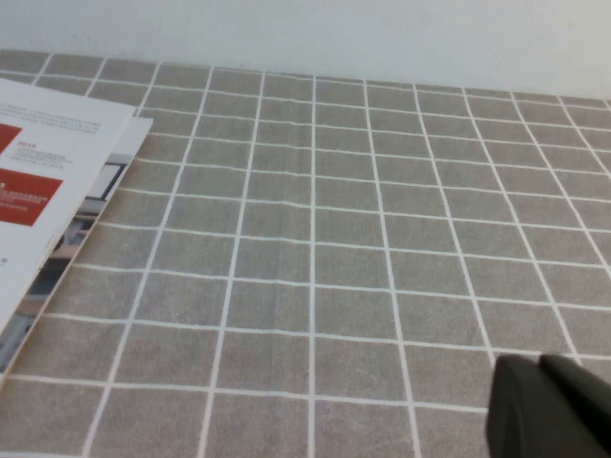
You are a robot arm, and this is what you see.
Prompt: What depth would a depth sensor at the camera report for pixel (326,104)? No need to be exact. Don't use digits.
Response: Twenty inches

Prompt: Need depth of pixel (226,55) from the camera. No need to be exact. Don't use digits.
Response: Twenty-one inches

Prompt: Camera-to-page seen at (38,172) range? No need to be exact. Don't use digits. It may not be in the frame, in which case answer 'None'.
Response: Fifteen inches

